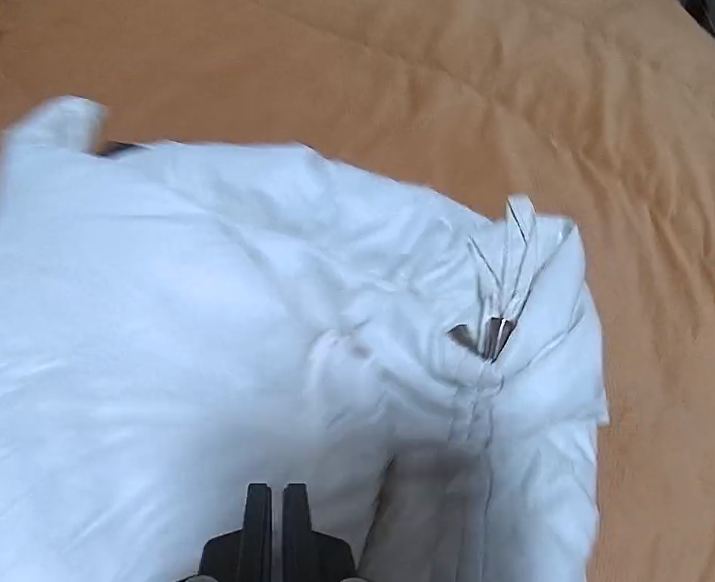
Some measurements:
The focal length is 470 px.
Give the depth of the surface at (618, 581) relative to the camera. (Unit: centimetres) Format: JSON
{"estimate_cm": 17.9}
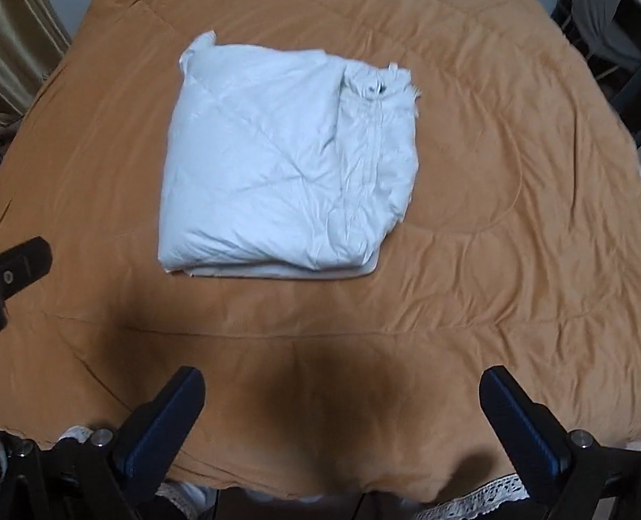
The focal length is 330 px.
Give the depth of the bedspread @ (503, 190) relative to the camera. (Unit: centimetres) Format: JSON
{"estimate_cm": 42.3}
